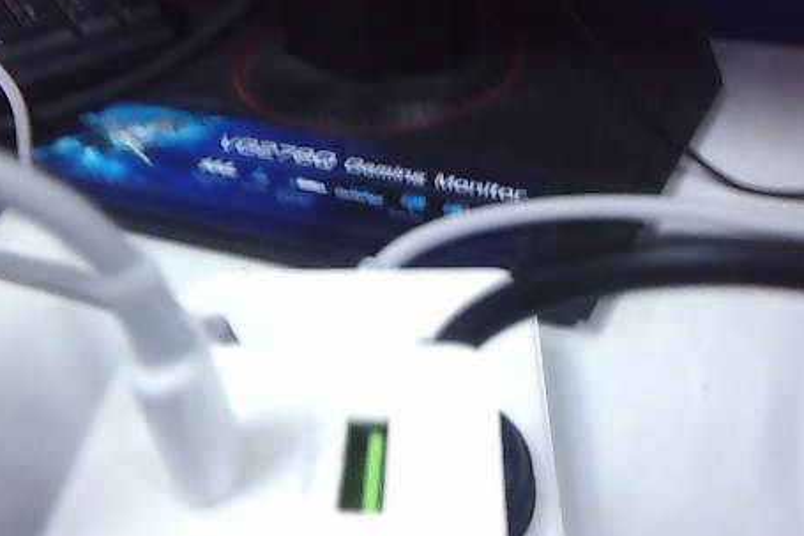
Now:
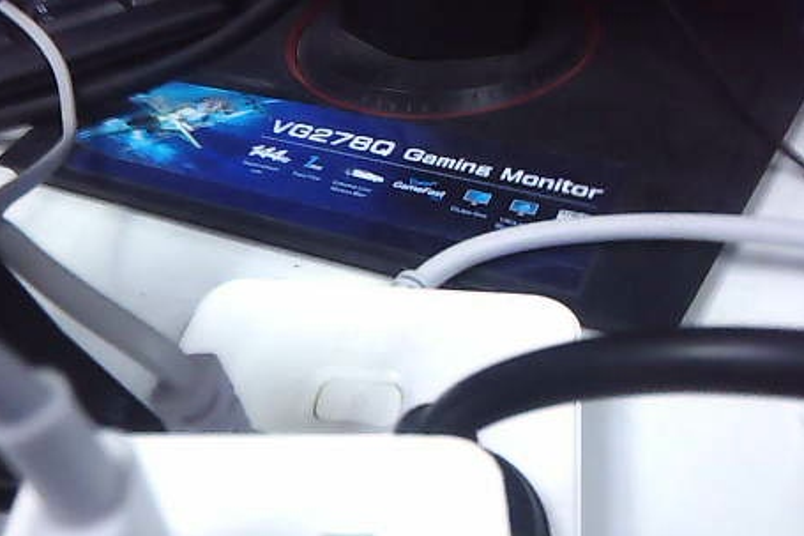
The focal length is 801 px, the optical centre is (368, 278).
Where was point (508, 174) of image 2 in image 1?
[440, 178]
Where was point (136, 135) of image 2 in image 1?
[89, 152]
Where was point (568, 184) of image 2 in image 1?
[495, 186]
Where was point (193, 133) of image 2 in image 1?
[144, 150]
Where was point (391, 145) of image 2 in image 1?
[332, 155]
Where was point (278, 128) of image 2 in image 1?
[225, 142]
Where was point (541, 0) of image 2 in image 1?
[468, 24]
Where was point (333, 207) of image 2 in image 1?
[278, 213]
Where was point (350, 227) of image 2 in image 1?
[295, 230]
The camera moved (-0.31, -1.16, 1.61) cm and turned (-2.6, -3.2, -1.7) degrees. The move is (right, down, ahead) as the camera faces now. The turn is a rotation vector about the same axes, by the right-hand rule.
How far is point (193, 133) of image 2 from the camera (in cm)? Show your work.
In image 1: (144, 150)
Lens distortion: small
Corrected for the turn = (144, 150) rotated by (2.6, 3.2, 1.7) degrees = (194, 109)
Shift in y = 109 - 133 = -24 px
Pixels from centre = 109 - 278 = -169 px
Depth = (focal length * move down - pixels from centre * move ahead) / shift = (801 * (-1.16) - (-169) * 1.61) / (-24) = (-929.16 - (-272.09)) / (-24) = -657.07 / (-24) = 27.4 cm
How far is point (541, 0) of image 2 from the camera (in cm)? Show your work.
In image 1: (468, 24)
Lens distortion: small
Corrected for the turn = (468, 24) rotated by (2.6, 3.2, 1.7) degrees = (524, -15)
Shift in x = 524 - 541 = -17 px
Pixels from centre = 524 - 368 = 156 px
Depth = (focal length * move right - pixels from centre * move ahead) / shift = (801 * (-0.31) - 156 * 1.61) / (-17) = (-248.31 - 251.16) / (-17) = -499.47 / (-17) = 29.4 cm
